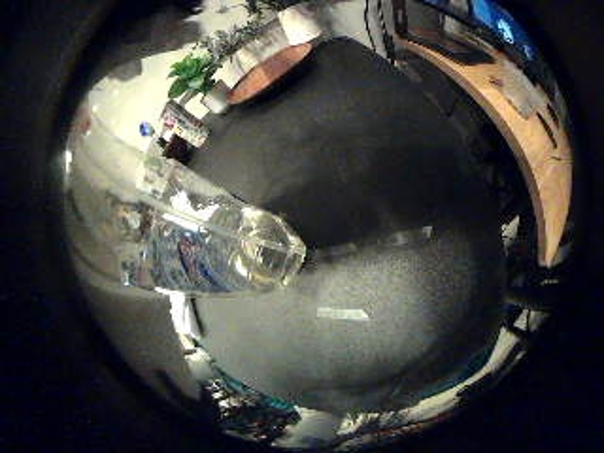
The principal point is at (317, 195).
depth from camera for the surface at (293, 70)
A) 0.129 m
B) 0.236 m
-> B
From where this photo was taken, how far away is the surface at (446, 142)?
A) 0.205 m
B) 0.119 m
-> B
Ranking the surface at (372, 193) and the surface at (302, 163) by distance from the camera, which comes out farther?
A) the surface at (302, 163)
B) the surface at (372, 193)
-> A
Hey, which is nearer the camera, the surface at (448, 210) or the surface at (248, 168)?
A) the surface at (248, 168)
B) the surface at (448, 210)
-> B
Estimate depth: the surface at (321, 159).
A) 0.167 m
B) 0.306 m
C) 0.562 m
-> A
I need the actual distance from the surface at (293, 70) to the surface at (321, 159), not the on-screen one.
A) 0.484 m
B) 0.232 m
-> B
